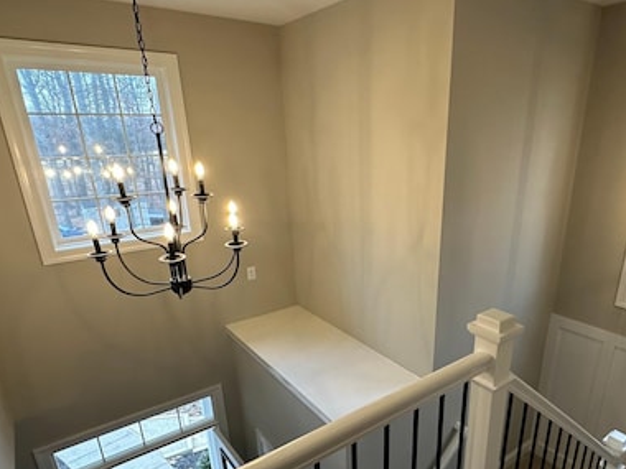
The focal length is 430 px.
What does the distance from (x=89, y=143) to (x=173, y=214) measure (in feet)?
5.50

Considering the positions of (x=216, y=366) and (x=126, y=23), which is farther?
(x=216, y=366)

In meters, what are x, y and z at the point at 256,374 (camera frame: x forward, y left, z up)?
(3.62, 0.47, -1.22)

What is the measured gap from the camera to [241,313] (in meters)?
4.05

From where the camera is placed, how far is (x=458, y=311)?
2772 mm

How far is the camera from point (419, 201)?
268 cm

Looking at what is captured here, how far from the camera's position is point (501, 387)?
4.44 ft

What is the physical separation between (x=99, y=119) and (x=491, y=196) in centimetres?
285

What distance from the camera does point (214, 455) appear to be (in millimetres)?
4256

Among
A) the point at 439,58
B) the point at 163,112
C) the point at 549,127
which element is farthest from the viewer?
the point at 163,112

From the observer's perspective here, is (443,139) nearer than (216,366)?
Yes

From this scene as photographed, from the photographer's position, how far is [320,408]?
274 centimetres

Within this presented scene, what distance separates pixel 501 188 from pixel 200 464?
410cm

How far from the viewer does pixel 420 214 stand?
2678 mm

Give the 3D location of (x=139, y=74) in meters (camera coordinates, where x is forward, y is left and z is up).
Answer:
(3.50, 1.23, 1.13)

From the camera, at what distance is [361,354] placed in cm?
330

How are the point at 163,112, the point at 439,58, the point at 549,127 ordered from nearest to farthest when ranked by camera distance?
the point at 439,58 < the point at 549,127 < the point at 163,112

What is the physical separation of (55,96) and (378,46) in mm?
2205

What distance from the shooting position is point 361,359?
3.23m

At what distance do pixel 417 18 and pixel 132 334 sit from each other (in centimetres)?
309

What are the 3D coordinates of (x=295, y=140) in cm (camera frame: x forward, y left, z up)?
(387, 11, 78)

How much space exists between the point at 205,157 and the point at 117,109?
0.66 meters

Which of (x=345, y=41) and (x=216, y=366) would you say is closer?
(x=345, y=41)
